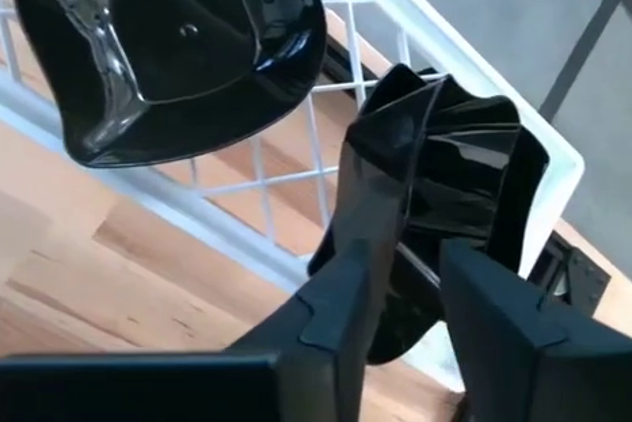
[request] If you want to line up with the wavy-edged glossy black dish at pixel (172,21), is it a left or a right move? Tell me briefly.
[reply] Looks like left.
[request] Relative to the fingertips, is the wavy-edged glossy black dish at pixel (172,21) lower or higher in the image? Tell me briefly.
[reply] In the image, the wavy-edged glossy black dish at pixel (172,21) appears higher than the fingertips.
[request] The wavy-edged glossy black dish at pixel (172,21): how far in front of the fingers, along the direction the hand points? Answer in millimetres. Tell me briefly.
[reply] The wavy-edged glossy black dish at pixel (172,21): 62 millimeters.
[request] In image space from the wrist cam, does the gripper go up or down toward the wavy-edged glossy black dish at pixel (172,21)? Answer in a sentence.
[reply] Go up.
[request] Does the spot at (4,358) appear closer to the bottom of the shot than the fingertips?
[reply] Yes.
